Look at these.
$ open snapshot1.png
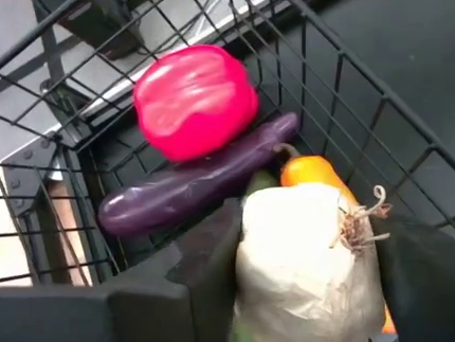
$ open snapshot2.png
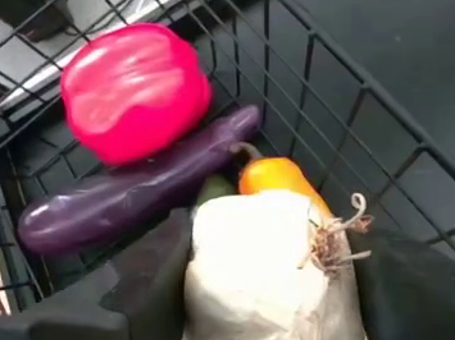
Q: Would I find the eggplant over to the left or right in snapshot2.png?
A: Left.
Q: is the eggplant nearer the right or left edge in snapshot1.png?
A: Left.
